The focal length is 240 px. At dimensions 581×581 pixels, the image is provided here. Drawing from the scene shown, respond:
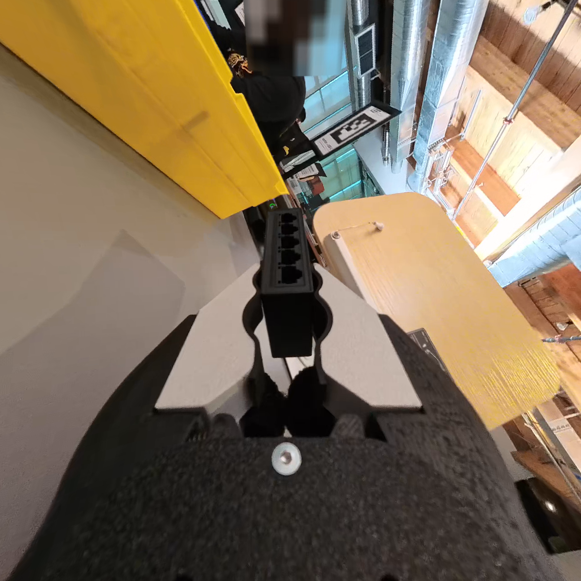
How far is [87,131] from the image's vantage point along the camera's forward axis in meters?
0.178

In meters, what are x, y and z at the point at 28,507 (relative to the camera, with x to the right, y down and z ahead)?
(-0.082, 0.068, 0.076)

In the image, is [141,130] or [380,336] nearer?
[380,336]

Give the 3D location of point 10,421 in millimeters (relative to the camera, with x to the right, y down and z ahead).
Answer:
(-93, 43, 81)

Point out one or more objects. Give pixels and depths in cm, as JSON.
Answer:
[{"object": "switch", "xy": [287, 283], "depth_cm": 11.8}]

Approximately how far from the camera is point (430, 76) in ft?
9.938

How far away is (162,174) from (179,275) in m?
0.127

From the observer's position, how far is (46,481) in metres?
0.083

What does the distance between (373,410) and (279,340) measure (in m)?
0.069

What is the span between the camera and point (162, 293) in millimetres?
174

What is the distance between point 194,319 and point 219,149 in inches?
8.53

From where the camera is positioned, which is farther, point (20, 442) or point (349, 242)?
point (349, 242)

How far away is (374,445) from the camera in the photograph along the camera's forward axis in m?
0.052

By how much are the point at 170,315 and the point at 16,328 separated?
3.20 inches

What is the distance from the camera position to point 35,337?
0.318ft

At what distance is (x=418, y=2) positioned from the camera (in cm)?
268.2

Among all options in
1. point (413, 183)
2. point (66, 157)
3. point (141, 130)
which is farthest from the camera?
point (413, 183)

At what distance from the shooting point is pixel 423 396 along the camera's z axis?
0.065 metres
